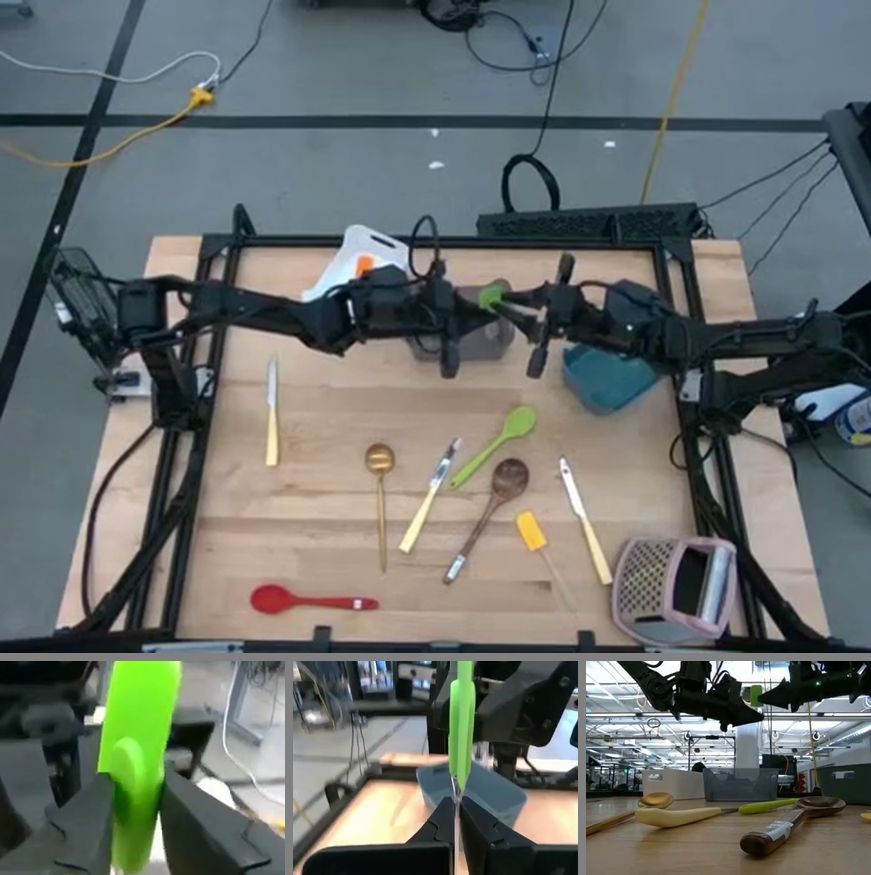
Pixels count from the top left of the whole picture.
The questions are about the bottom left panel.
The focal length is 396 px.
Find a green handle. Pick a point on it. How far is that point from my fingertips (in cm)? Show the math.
Where the fingertips would meet: pixel (134, 787), depth ≈ 10.9 cm
Green handle: pixel (138, 731), depth ≈ 9.7 cm
Ahead = object depth − fingertip depth = 9.7 − 10.9 = -1.2 cm
Right of the fingertips ≈ 0.0 cm
Down from the fingertips ≈ -1.6 cm
Straight-line distance = √(ahead² + right² + down²) = √((-1.2)² + 0.0² + (-1.6)²) = 2.0 cm
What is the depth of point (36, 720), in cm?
16.8
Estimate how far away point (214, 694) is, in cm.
351.8
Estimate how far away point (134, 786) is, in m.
0.098
